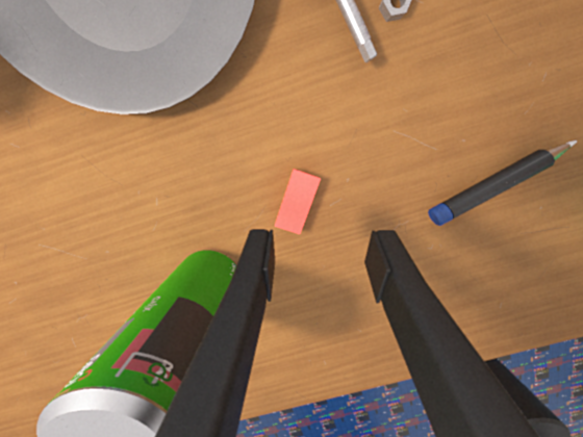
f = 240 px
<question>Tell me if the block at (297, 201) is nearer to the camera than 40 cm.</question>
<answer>yes</answer>
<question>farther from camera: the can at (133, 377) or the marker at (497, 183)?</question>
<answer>the marker</answer>
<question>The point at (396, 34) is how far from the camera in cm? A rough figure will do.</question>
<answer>17 cm</answer>
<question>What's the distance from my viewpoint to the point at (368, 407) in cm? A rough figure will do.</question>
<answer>138 cm</answer>
